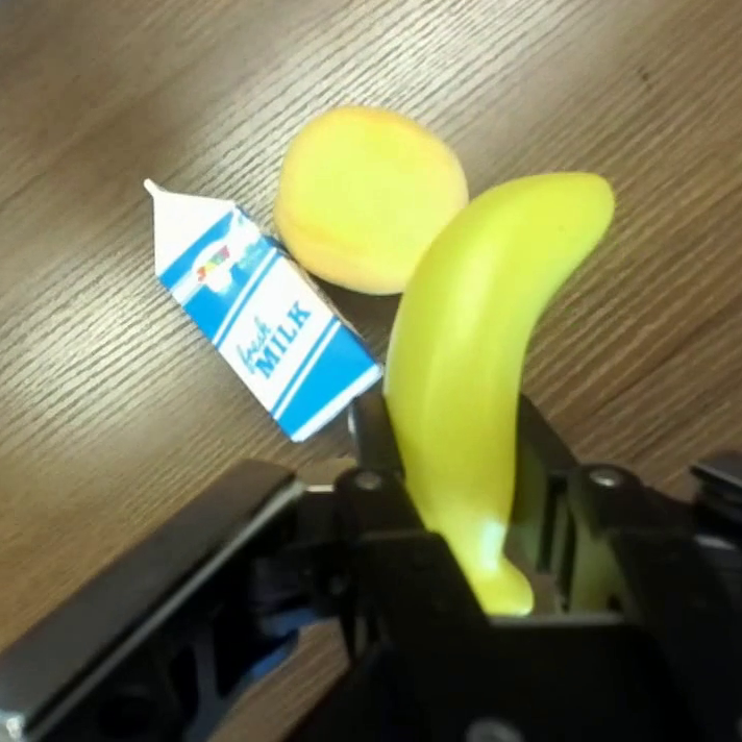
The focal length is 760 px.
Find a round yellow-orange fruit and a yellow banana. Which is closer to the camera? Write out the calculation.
Round yellow-orange fruit: at (372, 182), depth ≈ 24.3 cm
Yellow banana: at (502, 258), depth ≈ 15.8 cm
Comparison: 15.8 < 24.3
Answer: yellow banana
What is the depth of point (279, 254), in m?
0.263
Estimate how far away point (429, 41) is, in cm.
30.3
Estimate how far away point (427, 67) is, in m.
0.303
